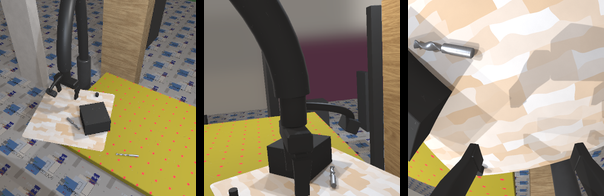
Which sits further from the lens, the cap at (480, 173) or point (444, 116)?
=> the cap at (480, 173)
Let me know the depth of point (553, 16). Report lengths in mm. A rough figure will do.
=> 109 mm
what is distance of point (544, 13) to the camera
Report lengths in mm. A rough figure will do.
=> 109 mm
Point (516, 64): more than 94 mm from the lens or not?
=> yes
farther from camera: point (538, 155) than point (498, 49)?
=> yes
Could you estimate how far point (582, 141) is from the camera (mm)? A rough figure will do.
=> 176 mm
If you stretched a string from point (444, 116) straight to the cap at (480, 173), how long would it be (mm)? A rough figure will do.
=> 123 mm
